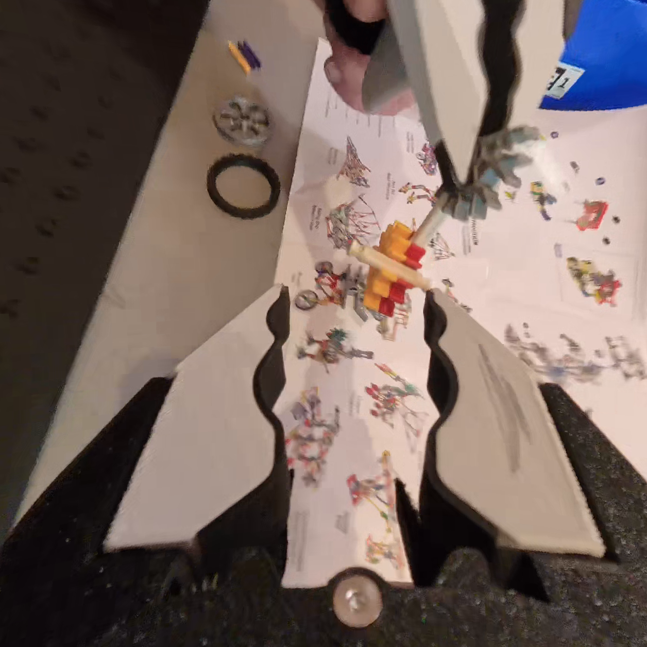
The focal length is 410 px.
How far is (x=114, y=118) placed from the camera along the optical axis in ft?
0.81

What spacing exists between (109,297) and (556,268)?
0.996ft

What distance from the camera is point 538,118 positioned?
35.1 centimetres

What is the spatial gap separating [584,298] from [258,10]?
0.34 metres

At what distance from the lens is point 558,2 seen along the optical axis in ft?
0.46

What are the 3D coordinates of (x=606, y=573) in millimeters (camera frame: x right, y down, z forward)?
(40, 35, 54)

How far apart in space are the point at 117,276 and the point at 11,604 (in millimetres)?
199

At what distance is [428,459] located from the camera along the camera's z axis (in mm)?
73

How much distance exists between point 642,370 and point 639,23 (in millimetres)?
256

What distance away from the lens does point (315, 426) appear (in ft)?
0.73

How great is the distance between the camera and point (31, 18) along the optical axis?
25.3cm

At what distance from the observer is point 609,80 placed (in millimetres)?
343

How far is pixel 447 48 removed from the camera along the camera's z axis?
0.12 m

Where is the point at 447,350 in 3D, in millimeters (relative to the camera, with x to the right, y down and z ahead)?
(32, 7, 101)

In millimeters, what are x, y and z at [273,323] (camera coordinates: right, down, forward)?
(-13, 0, 119)

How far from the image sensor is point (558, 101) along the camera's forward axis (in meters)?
0.37
